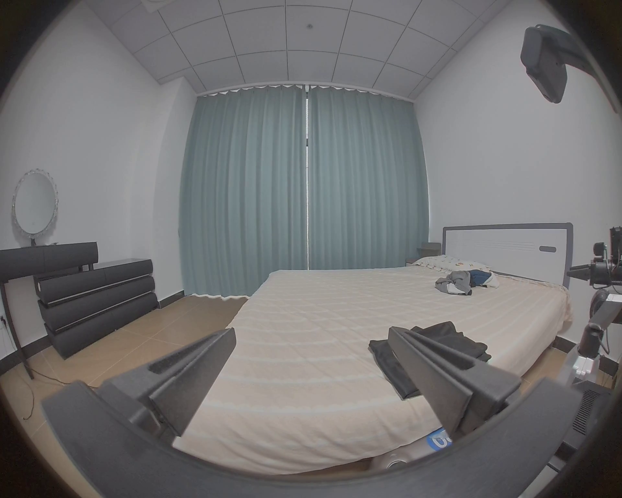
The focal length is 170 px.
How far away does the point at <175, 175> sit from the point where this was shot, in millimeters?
Estimated at 1648 mm.

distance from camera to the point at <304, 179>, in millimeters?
1901 mm.

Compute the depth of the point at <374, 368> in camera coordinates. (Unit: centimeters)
I'd estimate 34.8 cm.

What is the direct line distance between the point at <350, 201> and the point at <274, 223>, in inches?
Estimated: 36.9 in.

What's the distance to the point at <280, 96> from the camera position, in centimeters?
I'd estimate 178.2 cm.

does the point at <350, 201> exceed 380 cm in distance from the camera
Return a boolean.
False

